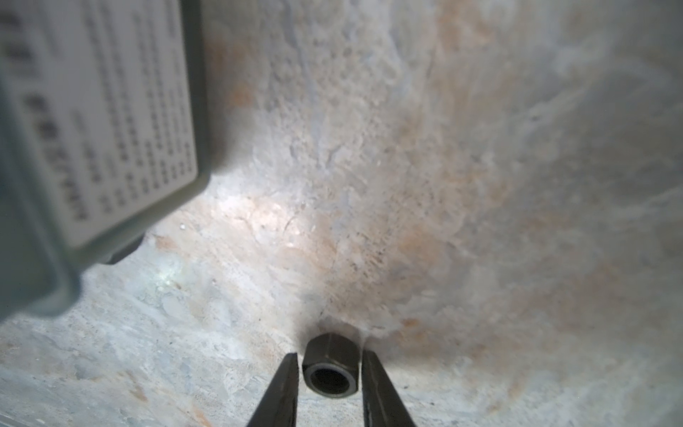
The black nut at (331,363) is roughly 2.1 centimeters across.
